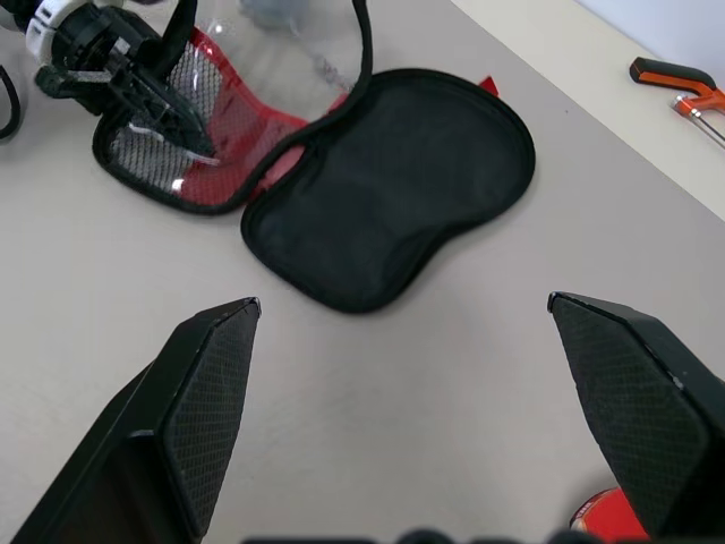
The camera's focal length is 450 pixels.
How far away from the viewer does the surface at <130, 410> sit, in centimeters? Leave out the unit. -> 6.1
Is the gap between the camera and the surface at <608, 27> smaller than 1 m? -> Yes
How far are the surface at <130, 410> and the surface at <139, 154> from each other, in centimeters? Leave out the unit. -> 26.5
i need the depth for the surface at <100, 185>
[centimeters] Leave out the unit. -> 27.9
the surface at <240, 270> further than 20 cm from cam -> Yes
